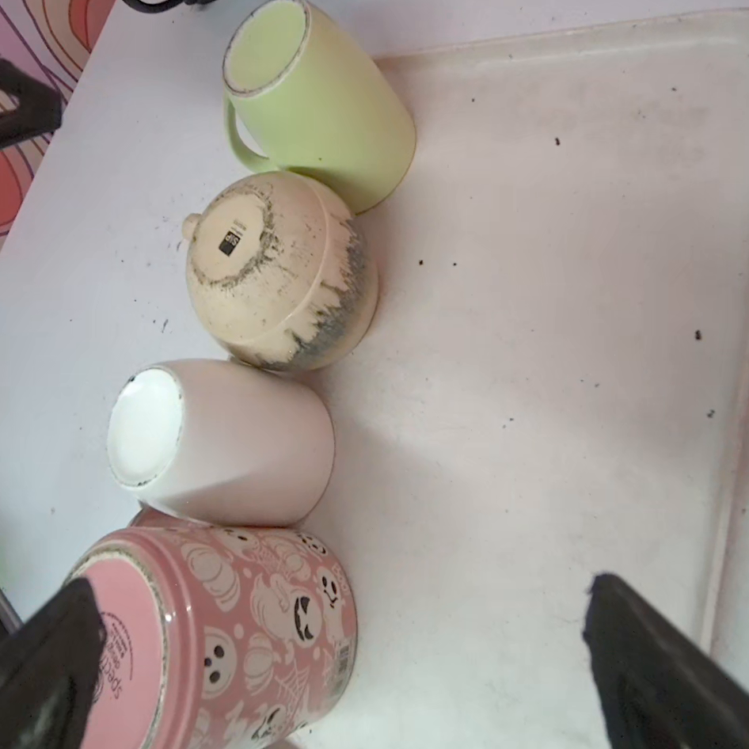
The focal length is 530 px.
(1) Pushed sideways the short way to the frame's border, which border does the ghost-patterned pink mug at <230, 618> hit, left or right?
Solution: Left.
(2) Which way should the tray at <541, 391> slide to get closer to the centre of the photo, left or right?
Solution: Left.
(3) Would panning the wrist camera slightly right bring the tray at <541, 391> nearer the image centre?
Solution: Yes.
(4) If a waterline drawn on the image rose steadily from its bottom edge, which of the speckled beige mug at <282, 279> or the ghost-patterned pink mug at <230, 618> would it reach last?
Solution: The speckled beige mug.
